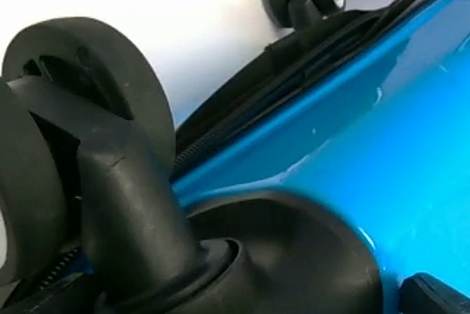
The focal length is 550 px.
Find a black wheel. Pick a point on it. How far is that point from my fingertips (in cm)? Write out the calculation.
Where the fingertips would meet: pixel (250, 279), depth: about 14.9 cm
Black wheel: pixel (77, 52), depth: about 12.8 cm
Forward = object depth - fingertip depth = 12.8 - 14.9 = -2.1 cm
Right of the fingertips: about -4.0 cm
Down from the fingertips: about -5.6 cm
Total distance = sqrt(forward^2 + right^2 + down^2) = sqrt((-2.1)^2 + (-4.0)^2 + (-5.6)^2) = 7.2 cm
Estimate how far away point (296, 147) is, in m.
0.180
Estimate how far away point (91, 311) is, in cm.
13.8
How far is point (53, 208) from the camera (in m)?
0.116
